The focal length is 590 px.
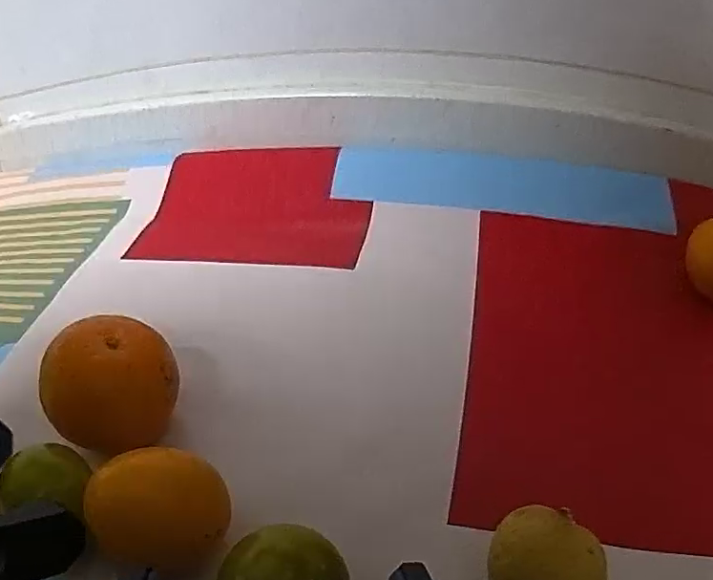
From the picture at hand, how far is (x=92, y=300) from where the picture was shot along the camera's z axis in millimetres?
224

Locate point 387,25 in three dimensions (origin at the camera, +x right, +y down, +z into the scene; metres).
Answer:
(0.018, -0.130, 0.268)

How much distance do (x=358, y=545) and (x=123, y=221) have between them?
0.666ft

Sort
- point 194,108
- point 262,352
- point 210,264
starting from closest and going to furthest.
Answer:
point 262,352, point 210,264, point 194,108

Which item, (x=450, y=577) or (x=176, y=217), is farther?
(x=176, y=217)

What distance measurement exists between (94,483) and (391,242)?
6.09 inches

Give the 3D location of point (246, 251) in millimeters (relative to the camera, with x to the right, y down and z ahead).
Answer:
(-45, -16, 242)

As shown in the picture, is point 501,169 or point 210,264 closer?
point 210,264

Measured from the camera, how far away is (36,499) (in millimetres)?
121

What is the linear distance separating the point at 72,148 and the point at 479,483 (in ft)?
0.981

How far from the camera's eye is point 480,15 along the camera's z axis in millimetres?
256

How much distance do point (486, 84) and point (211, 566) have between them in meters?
0.240

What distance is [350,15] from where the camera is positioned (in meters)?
0.268

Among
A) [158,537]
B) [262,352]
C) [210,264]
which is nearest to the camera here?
[158,537]

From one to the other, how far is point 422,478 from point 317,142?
0.629 feet

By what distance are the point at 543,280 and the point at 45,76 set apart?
0.301m

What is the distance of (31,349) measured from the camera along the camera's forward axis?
0.661 feet

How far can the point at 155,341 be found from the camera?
15.8 cm

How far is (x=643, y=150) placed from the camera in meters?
0.255

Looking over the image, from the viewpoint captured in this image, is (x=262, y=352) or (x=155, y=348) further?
(x=262, y=352)

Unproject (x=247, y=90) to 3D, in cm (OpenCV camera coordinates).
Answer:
(-5.3, -10.6, 29.4)

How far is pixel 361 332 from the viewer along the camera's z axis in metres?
0.198

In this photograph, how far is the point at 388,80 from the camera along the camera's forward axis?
0.278 meters
